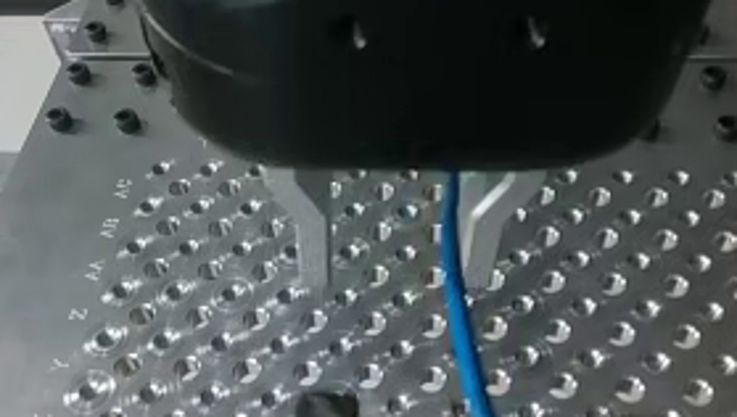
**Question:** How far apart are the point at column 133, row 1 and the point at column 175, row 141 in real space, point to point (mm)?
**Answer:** That's roughly 105 millimeters.

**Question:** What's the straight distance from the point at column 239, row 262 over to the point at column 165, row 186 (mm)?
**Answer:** I get 52 millimeters.

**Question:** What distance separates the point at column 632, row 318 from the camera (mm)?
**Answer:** About 268 millimeters from the camera.

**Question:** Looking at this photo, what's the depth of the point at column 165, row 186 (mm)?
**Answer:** 315 millimeters, roughly.

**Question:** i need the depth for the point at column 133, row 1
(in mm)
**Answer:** 396 millimeters or so.

